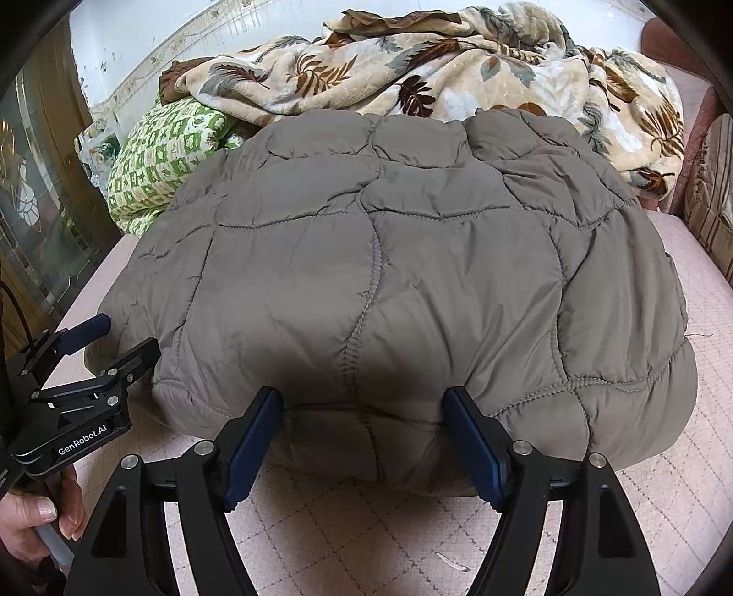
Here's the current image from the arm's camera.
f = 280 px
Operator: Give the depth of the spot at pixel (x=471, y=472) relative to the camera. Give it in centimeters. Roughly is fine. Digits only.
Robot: 8
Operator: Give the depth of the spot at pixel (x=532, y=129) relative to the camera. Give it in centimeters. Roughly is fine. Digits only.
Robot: 18
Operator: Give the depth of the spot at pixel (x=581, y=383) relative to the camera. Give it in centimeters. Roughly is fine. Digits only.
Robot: 9
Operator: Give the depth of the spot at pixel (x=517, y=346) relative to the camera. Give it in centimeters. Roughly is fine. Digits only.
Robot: 10
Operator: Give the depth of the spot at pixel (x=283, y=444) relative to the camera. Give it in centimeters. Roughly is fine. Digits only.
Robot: 12
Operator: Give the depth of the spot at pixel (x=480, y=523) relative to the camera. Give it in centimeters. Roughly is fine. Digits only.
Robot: 12
